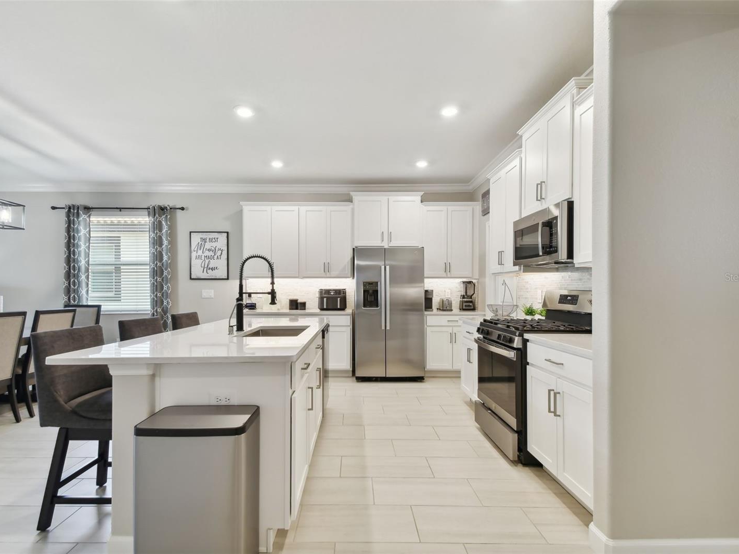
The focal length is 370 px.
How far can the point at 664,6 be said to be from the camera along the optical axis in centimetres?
159

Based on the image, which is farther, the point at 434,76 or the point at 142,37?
the point at 434,76

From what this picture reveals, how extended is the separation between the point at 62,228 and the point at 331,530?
5833 mm

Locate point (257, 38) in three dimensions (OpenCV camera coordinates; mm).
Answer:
(-677, -1429, 2195)

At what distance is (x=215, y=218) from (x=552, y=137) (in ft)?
14.9

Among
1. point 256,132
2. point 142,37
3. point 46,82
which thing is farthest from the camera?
point 256,132

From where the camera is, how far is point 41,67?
242cm

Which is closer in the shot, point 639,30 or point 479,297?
point 639,30

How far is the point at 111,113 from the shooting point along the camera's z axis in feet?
10.1

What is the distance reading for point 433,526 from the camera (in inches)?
72.4

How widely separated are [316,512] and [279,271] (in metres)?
3.67

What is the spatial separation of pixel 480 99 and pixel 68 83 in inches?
122

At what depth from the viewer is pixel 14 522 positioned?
5.91 ft

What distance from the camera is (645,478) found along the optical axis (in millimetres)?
1592

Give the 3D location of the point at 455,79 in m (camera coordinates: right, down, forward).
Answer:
(0.61, -1.41, 2.67)

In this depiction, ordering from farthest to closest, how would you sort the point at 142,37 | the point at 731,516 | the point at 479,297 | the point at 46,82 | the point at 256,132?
the point at 479,297
the point at 256,132
the point at 46,82
the point at 142,37
the point at 731,516

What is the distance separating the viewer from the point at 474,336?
11.4ft

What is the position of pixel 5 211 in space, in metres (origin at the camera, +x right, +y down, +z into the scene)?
(-3.68, -0.67, 3.60)

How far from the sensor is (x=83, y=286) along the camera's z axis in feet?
16.8

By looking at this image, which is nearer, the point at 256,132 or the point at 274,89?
the point at 274,89

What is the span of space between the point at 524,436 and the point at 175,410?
213cm

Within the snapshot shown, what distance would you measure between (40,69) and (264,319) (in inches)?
98.5

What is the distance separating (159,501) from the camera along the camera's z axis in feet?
4.39
